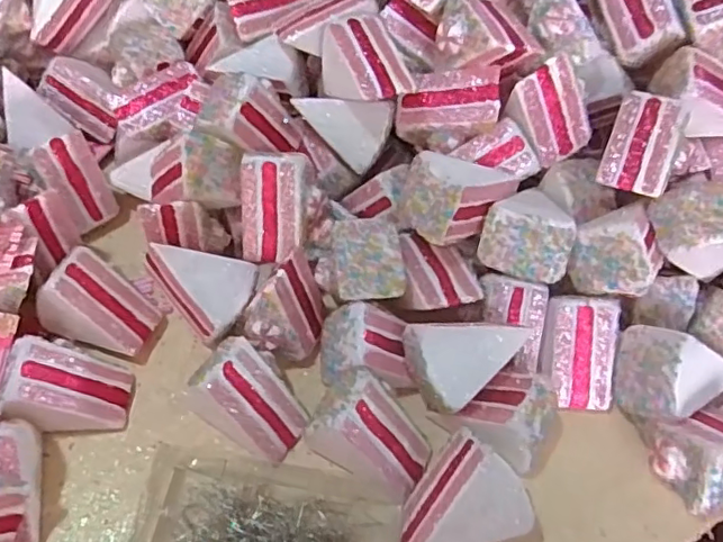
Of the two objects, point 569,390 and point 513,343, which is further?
point 569,390

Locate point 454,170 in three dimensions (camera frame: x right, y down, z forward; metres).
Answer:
(0.072, -0.078, 0.491)

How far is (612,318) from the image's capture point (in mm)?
522

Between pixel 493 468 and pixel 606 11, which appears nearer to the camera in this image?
pixel 493 468

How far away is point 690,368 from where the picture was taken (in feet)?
1.584

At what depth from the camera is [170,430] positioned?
1.595 feet

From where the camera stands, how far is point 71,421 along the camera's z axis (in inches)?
18.18

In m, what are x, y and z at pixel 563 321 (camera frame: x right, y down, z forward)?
(0.166, 0.041, 0.523)

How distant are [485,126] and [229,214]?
0.239 metres

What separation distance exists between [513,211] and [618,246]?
0.083m

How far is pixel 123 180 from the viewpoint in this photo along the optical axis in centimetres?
59.3

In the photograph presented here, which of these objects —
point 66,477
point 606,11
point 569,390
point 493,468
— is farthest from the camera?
point 606,11

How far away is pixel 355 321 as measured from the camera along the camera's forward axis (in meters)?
0.485

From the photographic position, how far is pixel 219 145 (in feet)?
1.744

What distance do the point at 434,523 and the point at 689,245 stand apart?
0.959 feet

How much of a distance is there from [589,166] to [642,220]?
6.9 centimetres

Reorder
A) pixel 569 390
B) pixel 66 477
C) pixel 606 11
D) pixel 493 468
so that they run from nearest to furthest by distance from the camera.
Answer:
pixel 493 468 < pixel 66 477 < pixel 569 390 < pixel 606 11

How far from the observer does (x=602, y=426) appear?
0.528m

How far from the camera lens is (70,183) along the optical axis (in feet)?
1.850

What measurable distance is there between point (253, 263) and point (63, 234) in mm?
171

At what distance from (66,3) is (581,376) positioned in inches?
24.73

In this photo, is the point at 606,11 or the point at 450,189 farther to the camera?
the point at 606,11

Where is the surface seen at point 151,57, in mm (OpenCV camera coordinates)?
(-204, -207, 604)
